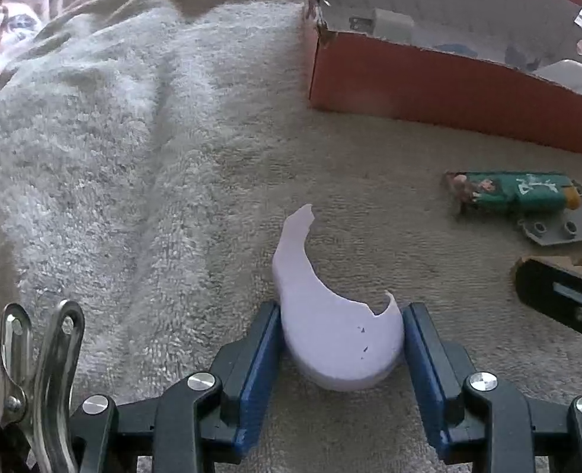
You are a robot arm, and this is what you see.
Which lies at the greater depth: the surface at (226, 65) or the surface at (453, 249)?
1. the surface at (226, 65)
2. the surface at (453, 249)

1

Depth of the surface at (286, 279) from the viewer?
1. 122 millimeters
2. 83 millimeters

1

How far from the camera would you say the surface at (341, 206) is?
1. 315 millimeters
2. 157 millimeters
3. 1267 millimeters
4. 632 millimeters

2

